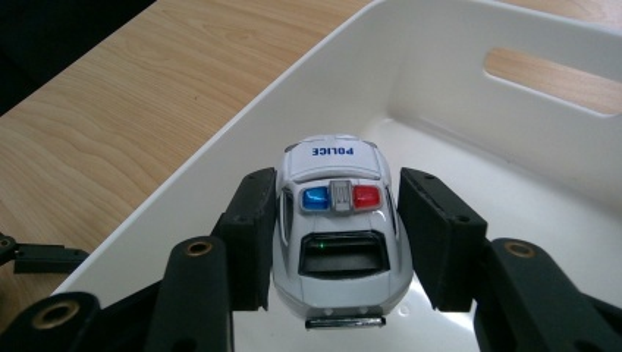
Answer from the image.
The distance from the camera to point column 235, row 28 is 34.4 centimeters.
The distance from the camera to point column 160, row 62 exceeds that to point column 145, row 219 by 20.1 centimeters.
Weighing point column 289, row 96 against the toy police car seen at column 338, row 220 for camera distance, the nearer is the toy police car seen at column 338, row 220.
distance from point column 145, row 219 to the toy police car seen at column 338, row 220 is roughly 9.0 centimeters
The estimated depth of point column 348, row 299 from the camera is 7.4 centimeters.
